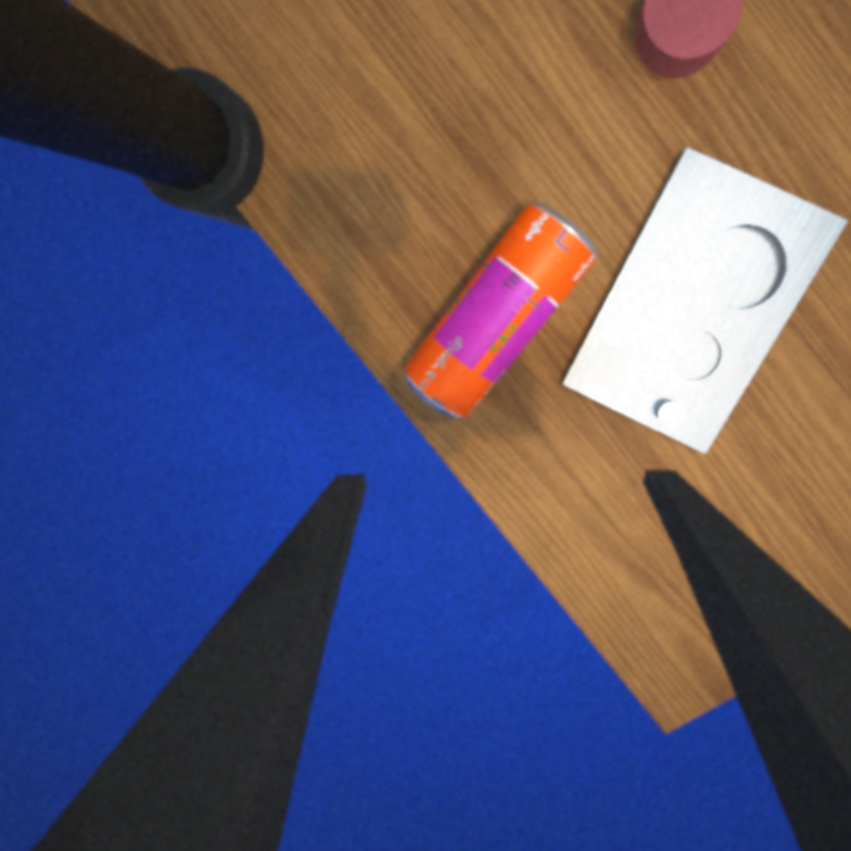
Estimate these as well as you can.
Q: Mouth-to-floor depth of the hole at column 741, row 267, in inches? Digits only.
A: 0.3
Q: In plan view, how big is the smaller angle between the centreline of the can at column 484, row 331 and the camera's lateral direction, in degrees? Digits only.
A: 53
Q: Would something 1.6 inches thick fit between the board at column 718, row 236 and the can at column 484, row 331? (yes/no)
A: No.
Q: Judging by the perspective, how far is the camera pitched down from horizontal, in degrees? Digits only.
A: 71
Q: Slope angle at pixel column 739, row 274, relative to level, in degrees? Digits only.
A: 0
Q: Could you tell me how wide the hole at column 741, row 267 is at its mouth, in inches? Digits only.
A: 2.0
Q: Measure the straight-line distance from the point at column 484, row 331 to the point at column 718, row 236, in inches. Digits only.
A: 6.4
